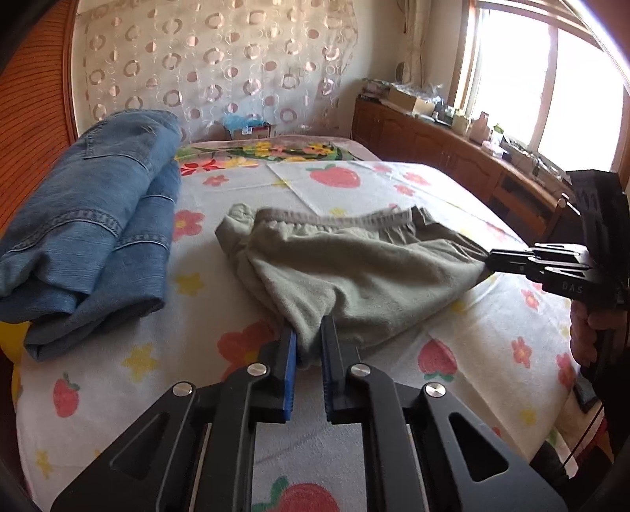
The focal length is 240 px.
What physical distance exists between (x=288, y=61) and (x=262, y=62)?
0.682 ft

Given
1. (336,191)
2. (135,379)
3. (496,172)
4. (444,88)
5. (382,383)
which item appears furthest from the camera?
(444,88)

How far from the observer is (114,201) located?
0.13 m

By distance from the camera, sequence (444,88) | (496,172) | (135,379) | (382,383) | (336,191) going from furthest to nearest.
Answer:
(444,88) > (496,172) > (336,191) > (135,379) > (382,383)

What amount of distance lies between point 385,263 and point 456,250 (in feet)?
0.25

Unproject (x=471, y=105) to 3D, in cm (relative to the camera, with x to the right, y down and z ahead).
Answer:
(126.9, -126.3, 129.3)

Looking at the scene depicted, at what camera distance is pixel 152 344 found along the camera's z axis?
0.14m

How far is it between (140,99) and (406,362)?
6.906 feet

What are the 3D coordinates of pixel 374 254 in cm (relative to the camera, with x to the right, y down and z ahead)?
(4.3, -0.8, 15.9)

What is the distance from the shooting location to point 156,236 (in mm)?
161

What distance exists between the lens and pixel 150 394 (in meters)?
0.11

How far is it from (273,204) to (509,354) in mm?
288

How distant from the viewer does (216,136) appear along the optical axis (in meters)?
1.64

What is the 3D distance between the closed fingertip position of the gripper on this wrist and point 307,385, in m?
0.04

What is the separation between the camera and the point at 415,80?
4.799 feet

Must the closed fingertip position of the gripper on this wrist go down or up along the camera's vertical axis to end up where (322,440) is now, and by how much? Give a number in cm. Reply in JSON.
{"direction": "down", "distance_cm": 6.1}

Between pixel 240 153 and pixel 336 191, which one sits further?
pixel 240 153

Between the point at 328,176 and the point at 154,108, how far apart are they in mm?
1831

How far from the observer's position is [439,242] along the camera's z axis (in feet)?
0.61

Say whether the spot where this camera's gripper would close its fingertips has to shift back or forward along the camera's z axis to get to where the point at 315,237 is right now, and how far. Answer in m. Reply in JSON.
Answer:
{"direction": "forward", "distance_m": 0.027}

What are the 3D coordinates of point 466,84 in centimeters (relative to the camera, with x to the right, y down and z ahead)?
(122.6, -142.1, 121.6)

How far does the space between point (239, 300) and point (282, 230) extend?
0.195ft

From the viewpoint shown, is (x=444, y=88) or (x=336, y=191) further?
(x=444, y=88)

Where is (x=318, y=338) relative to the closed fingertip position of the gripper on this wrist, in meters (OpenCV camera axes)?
(0.005, 0.000, -0.017)

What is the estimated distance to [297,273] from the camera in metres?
0.15

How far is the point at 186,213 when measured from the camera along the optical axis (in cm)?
24.3

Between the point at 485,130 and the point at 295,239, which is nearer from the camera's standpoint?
the point at 295,239
